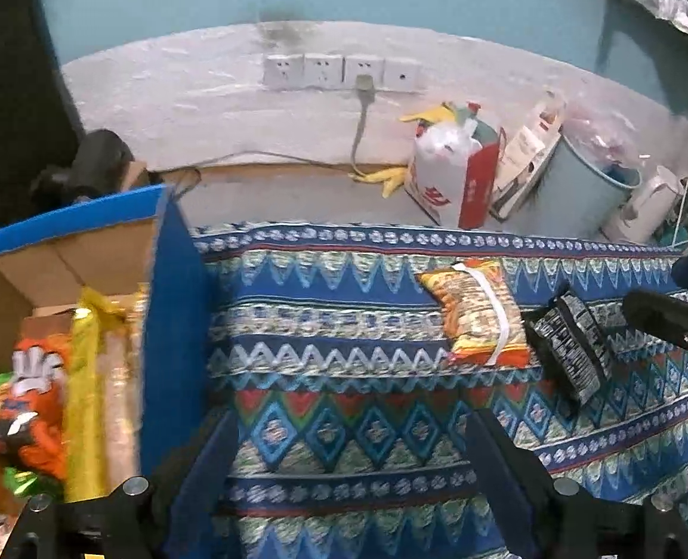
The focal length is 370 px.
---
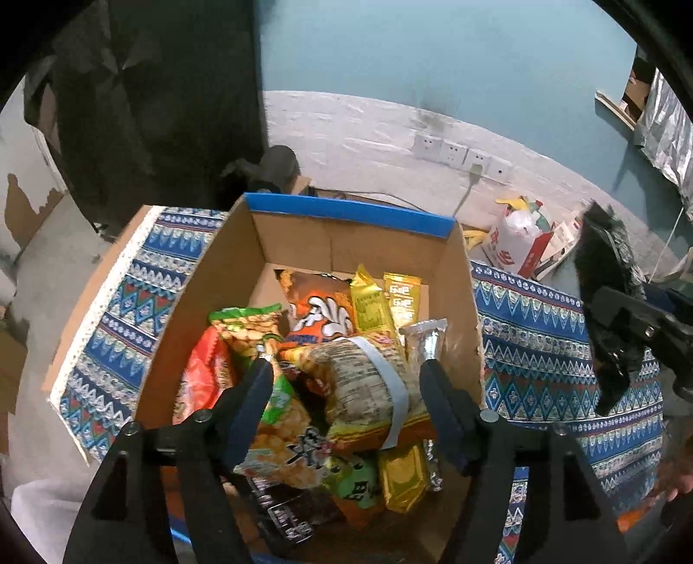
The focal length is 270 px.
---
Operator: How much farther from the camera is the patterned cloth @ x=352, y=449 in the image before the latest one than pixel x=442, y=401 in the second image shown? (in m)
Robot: 0.146m
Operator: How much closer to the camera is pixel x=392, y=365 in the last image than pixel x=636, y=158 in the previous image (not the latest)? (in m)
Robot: 0.455m
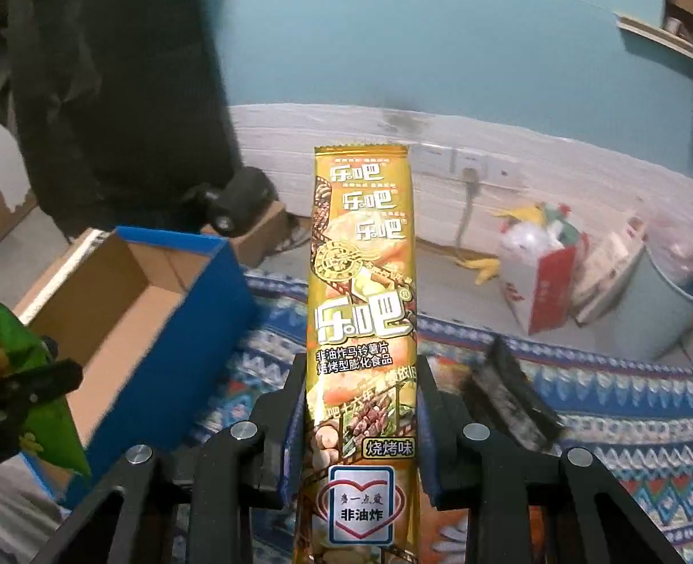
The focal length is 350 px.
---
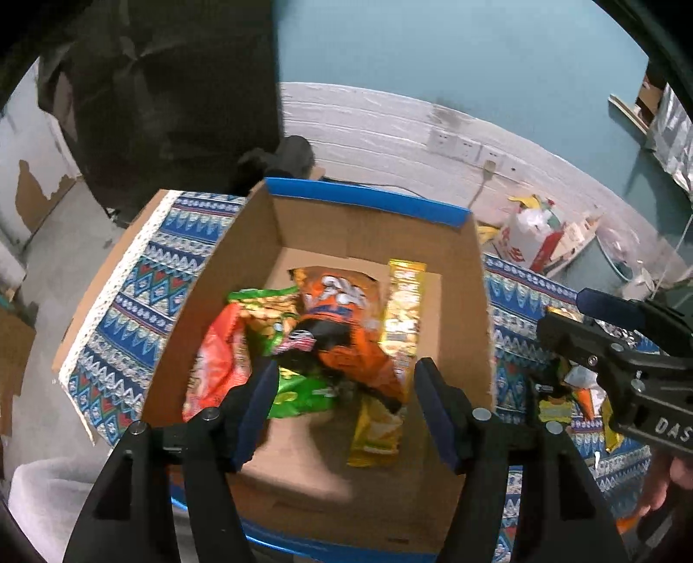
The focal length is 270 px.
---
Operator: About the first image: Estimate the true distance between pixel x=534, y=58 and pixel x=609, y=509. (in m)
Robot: 0.894m
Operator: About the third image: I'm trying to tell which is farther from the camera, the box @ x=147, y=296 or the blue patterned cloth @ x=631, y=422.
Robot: the box
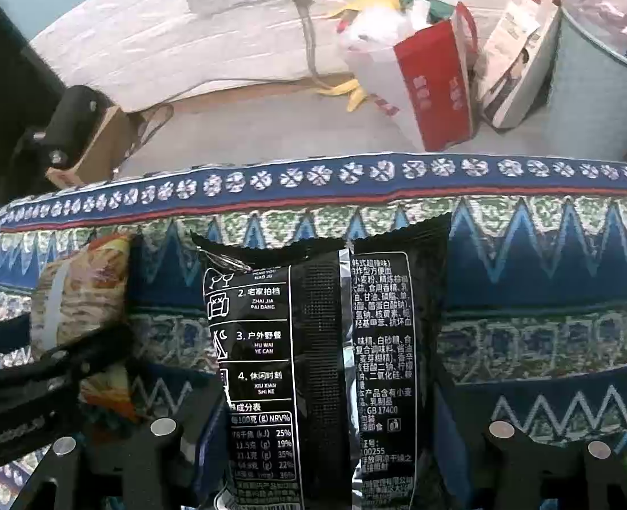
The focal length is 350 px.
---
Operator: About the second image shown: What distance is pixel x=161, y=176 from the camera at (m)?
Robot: 0.444m
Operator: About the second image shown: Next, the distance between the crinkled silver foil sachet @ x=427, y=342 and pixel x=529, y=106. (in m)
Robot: 0.779m
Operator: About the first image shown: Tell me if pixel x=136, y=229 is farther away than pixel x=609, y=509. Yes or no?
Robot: yes
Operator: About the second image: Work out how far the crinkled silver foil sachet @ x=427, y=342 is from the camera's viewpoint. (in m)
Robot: 0.223m
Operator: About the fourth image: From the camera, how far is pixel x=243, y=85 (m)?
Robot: 0.505m
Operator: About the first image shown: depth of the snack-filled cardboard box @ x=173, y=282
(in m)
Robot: 0.199m
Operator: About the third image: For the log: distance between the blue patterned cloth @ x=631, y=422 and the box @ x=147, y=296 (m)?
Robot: 0.656m
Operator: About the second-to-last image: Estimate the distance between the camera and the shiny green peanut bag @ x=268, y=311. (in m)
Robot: 0.235m
